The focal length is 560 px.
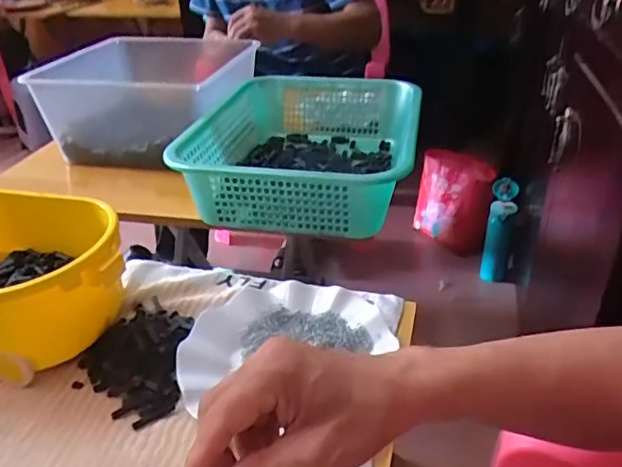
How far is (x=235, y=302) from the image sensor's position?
53.7 cm

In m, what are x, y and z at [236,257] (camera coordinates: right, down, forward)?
(-0.204, 0.065, 1.517)

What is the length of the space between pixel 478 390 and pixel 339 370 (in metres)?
0.095

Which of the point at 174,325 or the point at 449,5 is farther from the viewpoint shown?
the point at 449,5

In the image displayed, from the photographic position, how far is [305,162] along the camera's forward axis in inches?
32.60

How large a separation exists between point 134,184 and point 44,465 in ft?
1.683

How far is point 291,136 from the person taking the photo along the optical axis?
92.5 centimetres

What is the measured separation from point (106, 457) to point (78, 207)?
0.815ft

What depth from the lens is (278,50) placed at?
4.355 ft

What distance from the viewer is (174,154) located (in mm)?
659

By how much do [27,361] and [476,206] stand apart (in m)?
1.268

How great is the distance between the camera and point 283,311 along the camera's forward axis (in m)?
0.533

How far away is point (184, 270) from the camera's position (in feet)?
2.043

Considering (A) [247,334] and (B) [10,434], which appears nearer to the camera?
(B) [10,434]

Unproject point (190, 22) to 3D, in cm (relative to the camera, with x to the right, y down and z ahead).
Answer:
(-35.3, -61.7, 162.5)

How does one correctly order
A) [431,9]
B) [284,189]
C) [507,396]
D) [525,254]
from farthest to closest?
[431,9] → [525,254] → [284,189] → [507,396]

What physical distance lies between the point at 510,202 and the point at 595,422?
1.093 metres

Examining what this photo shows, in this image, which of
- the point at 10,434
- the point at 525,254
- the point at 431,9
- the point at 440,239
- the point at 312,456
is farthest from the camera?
the point at 431,9

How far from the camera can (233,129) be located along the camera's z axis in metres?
0.910

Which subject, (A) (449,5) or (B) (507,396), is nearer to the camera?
(B) (507,396)

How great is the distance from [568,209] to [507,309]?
340mm

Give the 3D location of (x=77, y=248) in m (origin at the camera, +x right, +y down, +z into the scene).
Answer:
(-0.245, 0.016, 0.584)

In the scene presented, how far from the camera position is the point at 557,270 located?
1.458 metres
